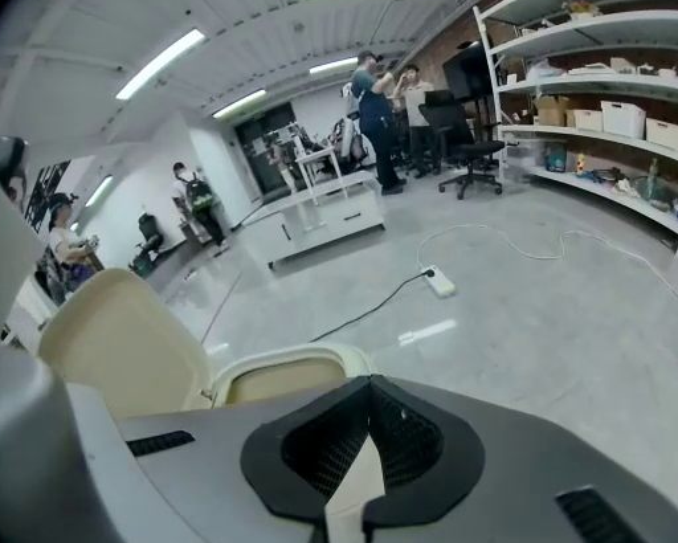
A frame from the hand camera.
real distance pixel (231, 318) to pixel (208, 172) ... 3.93 m
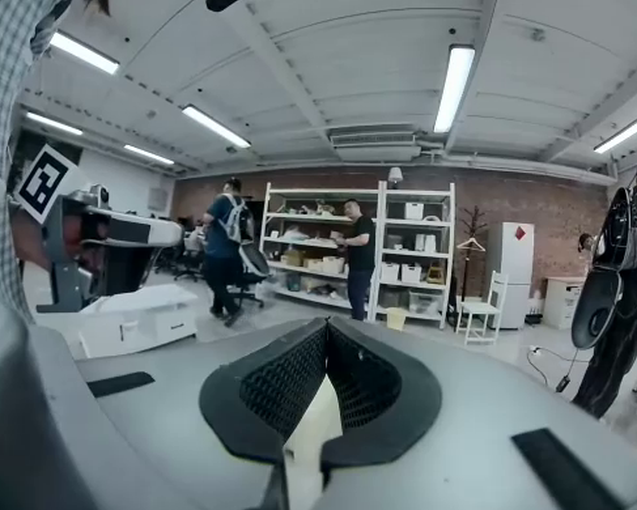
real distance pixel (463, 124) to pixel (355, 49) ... 1.88 m
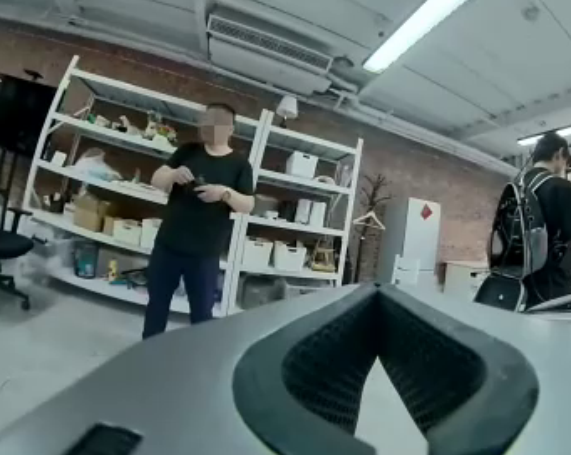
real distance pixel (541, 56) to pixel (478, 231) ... 3.09 m
